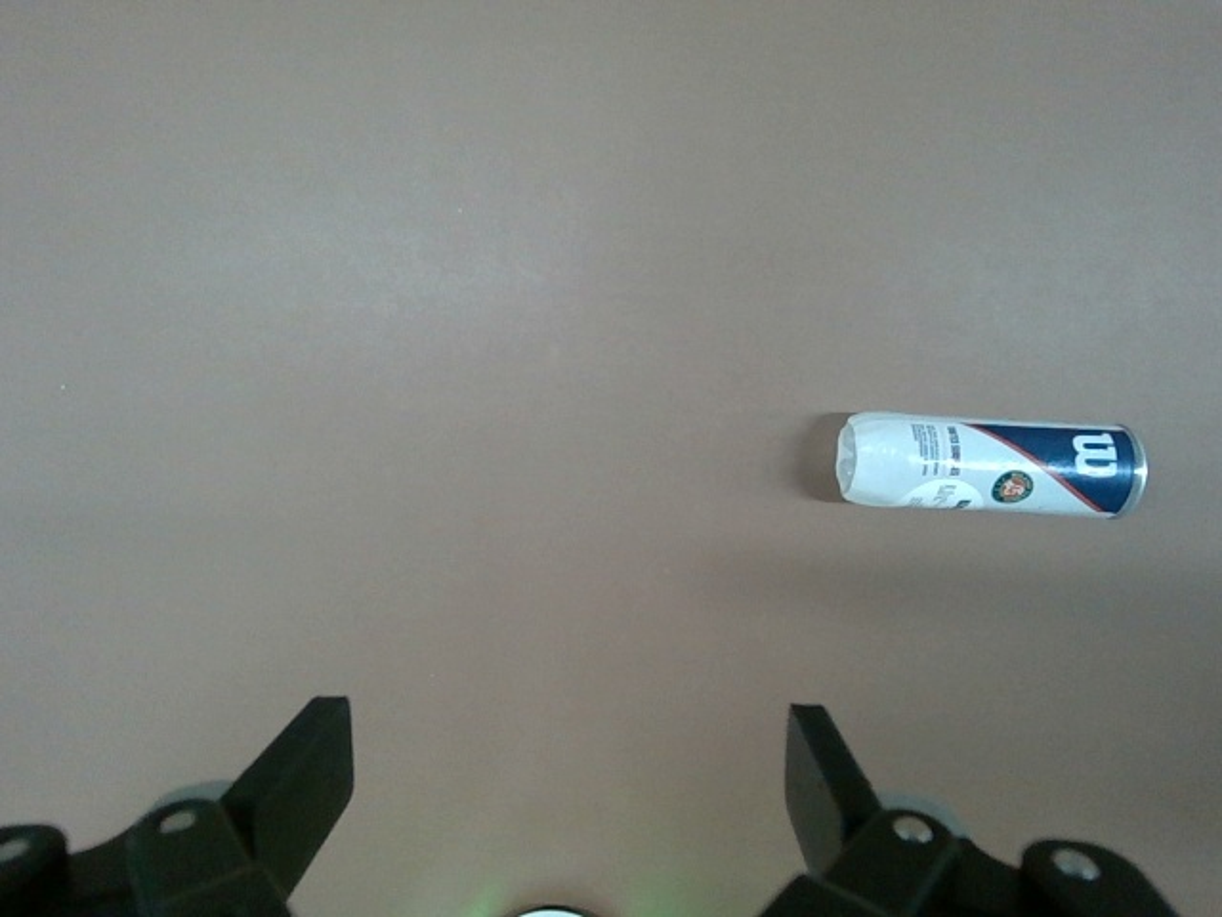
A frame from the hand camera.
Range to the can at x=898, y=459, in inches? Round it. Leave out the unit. 22
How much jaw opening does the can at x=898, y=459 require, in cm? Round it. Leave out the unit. 7
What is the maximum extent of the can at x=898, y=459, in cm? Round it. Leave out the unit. 22
